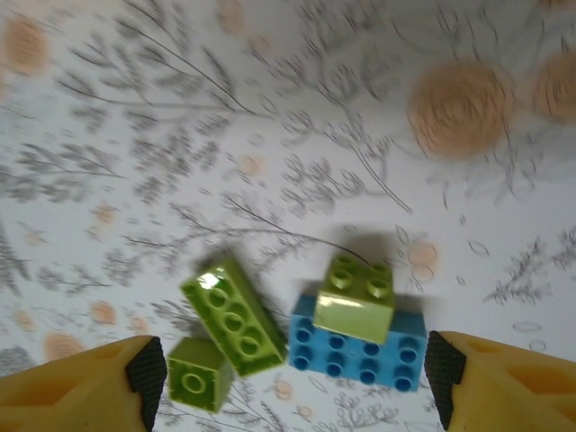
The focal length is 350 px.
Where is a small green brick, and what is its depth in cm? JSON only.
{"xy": [355, 306], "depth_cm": 14.6}
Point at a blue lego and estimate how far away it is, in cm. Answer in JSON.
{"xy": [392, 364], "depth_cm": 16.4}
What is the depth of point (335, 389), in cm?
20.0
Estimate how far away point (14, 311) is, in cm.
25.1
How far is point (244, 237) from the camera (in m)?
0.186
